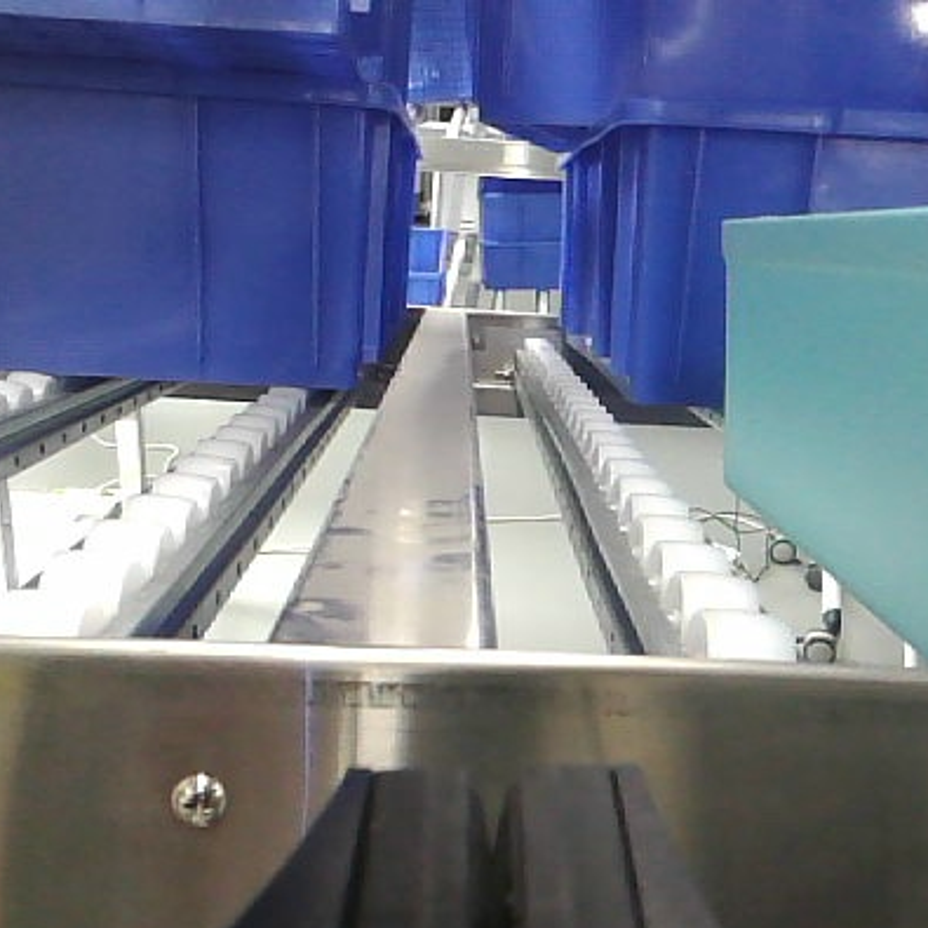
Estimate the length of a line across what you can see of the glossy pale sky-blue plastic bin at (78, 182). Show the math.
True span ≈ 17.3 cm
Endpoints: (68, 371), (86, 59)
Span in the image = √((86 - 68)² + (371 - 59)²) = 313 px
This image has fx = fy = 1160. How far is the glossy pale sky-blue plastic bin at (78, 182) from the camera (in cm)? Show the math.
Depth = focal length · true span / span in the image = 1160 · 17.3 / 313 = 64.1 cm
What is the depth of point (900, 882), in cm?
20.7
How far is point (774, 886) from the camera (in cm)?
20.7
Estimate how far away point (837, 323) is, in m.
0.345
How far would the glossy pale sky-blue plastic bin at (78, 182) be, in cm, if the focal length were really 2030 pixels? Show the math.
Depth = focal length · true span / span in the image = 2030 · 17.3 / 313 = 112.2 cm
